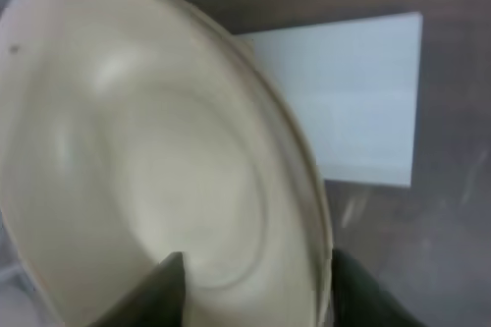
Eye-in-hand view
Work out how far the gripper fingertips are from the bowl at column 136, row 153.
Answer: About 4.5 inches from the bowl at column 136, row 153.
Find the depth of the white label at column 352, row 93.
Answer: Depth: 5.8 inches.
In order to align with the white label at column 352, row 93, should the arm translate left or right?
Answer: Right, as far as I can tell.
